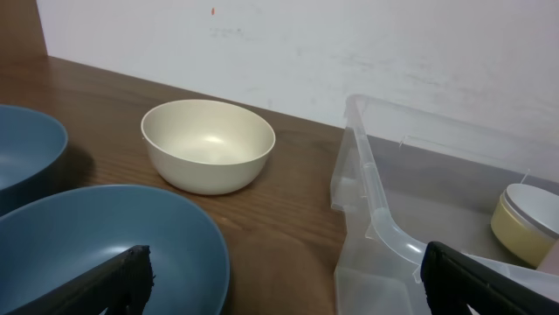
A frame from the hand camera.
**Question:** How far to the left or right of where the gripper is pointing is the cream bowl @ x=210, y=140?
[A] left by 4.4 inches
[B] right by 4.4 inches
**Answer:** A

**Question:** how much left or right till im lined up with the blue bowl @ x=68, y=231
[A] left by 7.0 inches
[B] right by 7.0 inches
**Answer:** A

**Question:** How far forward must the end effector still travel before its fingertips draw level with the blue bowl @ x=68, y=231?
[A] 4.4 inches
[B] 2.7 inches
**Answer:** A

**Question:** Along the approach axis only, how far from the fingertips to the cream bowl @ x=210, y=140?
[A] 13.5 inches
[B] 42.2 inches
[C] 7.6 inches
[D] 23.9 inches
**Answer:** A

